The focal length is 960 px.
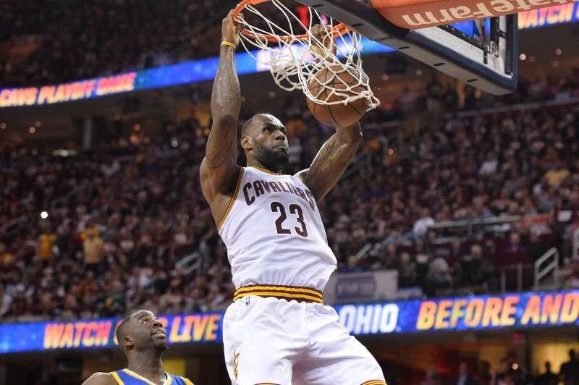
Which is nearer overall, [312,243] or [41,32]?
[312,243]

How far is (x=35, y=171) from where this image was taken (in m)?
22.5

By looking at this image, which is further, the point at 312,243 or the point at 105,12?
the point at 105,12

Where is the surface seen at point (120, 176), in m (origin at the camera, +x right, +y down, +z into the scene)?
(-3.77, -0.36, 21.42)

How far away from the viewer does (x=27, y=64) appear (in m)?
25.4

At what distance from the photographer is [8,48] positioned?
26.5m

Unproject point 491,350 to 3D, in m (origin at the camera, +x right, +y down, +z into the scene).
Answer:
(3.33, 2.61, 15.88)

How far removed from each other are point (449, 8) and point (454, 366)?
12646 mm

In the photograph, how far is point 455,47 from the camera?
15.5ft

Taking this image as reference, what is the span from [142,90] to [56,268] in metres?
6.15

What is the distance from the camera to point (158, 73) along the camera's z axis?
22.1m

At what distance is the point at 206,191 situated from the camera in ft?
15.3

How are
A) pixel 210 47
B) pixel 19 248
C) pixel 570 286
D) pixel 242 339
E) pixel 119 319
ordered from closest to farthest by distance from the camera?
pixel 242 339 → pixel 570 286 → pixel 119 319 → pixel 19 248 → pixel 210 47

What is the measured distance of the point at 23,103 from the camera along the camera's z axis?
77.8 feet

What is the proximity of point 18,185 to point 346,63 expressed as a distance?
61.0 feet

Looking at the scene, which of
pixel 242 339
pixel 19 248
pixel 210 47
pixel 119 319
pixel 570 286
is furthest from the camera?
pixel 210 47

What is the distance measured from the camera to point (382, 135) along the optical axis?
62.6 ft

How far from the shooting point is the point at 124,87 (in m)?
22.3

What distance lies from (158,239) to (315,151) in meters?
3.61

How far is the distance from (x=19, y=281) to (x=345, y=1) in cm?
1442

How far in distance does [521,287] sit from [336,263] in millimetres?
8149

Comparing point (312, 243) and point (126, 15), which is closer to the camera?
point (312, 243)

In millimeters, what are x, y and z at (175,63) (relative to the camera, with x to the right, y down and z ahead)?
(-2626, -2976, 22125)
